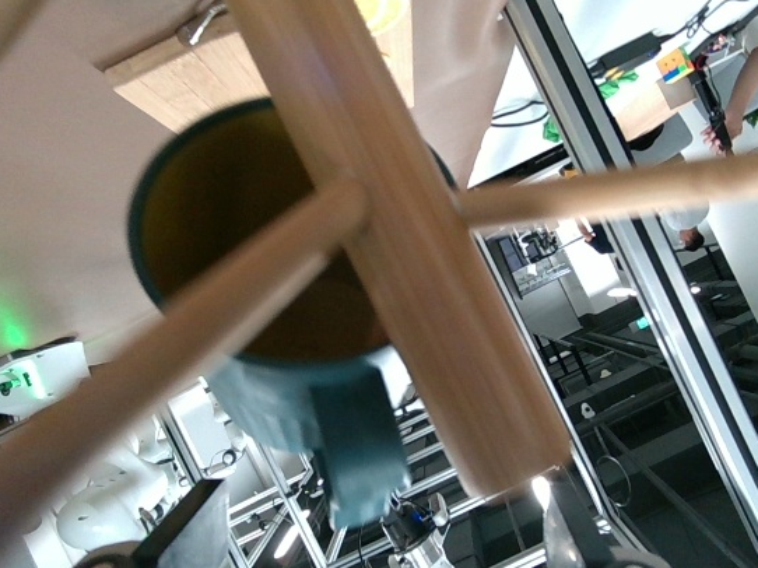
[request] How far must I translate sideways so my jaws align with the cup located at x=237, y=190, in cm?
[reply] Left: 4.4 centimeters
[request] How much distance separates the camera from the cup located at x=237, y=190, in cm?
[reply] About 15.8 centimeters
